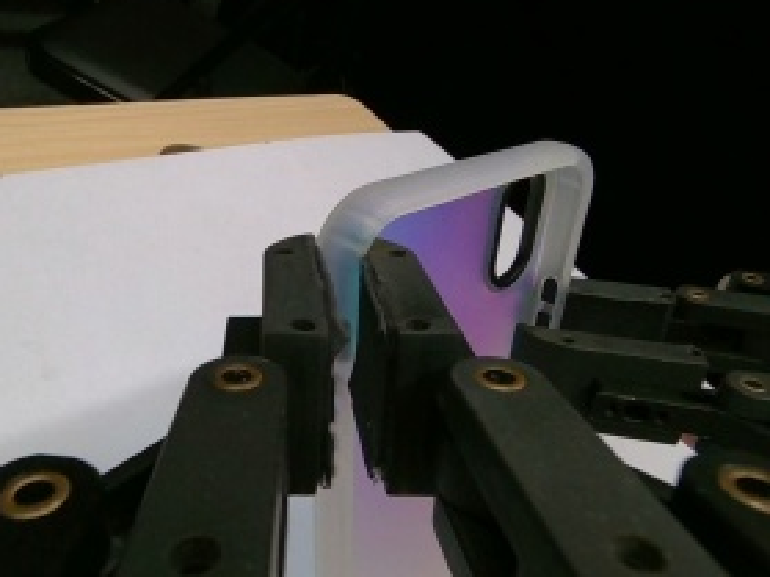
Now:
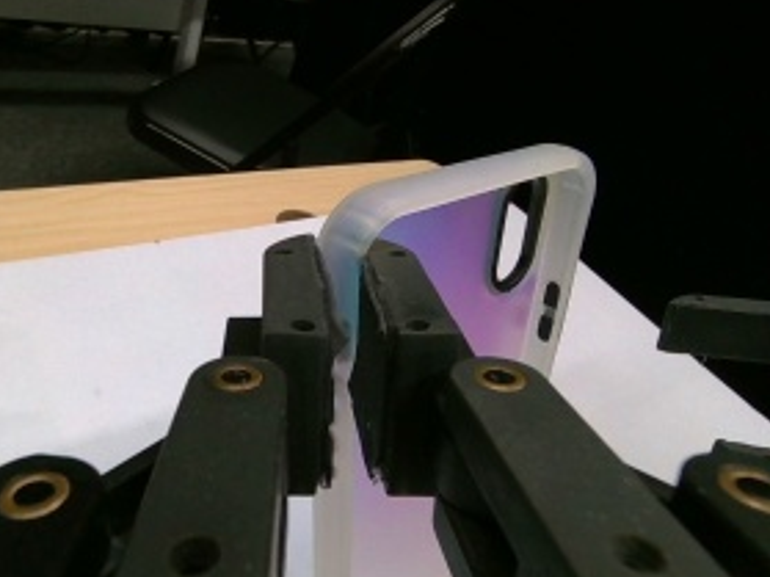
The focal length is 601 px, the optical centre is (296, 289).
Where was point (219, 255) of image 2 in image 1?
[76, 191]
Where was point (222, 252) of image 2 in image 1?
[80, 188]
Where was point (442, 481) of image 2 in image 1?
on the gripper
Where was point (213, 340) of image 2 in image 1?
[55, 289]
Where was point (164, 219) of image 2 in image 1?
[18, 153]
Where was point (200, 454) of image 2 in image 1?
on the gripper
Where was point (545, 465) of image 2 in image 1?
on the gripper
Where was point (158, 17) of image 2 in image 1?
out of view
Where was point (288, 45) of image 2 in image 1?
out of view
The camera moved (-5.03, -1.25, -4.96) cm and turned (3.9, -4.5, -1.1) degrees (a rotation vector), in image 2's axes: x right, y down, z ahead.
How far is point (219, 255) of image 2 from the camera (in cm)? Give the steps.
In image 1: (76, 191)
Lens distortion: small
Without the rotation = (76, 191) rotated by (-3.9, 4.5, 1.1) degrees = (131, 231)
Shift in x = 131 − 219 = -88 px
Pixels from centre = 131 − 296 = -165 px
Depth = (focal length × move right − pixels from centre × move ahead) / shift = (601 × (-5.03) − (-165) × (-4.96)) / (-88) = (-3023.03 − 818.4) / (-88) = -3841.43 / (-88) = 43.7 cm
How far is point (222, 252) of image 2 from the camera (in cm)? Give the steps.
In image 1: (80, 188)
Lens distortion: small
Without the rotation = (80, 188) rotated by (-3.9, 4.5, 1.1) degrees = (135, 228)
Shift in x = 135 − 222 = -87 px
Pixels from centre = 135 − 296 = -161 px
Depth = (focal length × move right − pixels from centre × move ahead) / shift = (601 × (-5.03) − (-161) × (-4.96)) / (-87) = (-3023.03 − 798.56) / (-87) = -3821.59 / (-87) = 43.9 cm
